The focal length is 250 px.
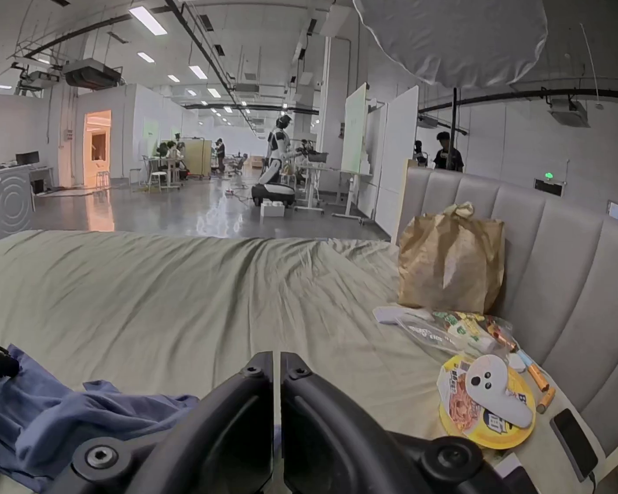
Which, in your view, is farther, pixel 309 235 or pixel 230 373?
pixel 309 235

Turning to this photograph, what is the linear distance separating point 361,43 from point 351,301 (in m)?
6.752

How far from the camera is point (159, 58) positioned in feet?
15.893

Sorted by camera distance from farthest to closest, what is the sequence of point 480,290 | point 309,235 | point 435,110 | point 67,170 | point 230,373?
1. point 435,110
2. point 67,170
3. point 309,235
4. point 480,290
5. point 230,373

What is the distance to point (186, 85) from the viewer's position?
228.89 inches

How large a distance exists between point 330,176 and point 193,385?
5.126 metres

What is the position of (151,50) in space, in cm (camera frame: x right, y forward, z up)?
(-410.6, 446.1, 549.1)

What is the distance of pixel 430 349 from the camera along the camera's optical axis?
44.5cm

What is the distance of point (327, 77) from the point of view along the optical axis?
4.952 meters

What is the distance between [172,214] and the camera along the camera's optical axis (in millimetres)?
3325

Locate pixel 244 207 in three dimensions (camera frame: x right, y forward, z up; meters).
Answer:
(-1.043, 3.934, 0.641)

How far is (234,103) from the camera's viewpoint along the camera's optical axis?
20.062ft

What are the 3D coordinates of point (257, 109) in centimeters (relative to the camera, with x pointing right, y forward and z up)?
(-137.1, 625.3, 390.4)

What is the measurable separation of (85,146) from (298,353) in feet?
26.152

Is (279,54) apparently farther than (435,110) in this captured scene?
No

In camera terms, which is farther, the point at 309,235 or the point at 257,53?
the point at 257,53

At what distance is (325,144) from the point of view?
5.375 meters

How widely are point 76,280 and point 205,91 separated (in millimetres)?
7713

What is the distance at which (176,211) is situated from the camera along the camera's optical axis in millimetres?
3446

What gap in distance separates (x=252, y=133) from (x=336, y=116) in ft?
8.540

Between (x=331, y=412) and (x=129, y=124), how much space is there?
7.554 metres

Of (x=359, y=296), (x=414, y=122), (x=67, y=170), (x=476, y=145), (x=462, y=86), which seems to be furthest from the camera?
(x=476, y=145)

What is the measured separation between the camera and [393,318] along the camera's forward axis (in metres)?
0.524
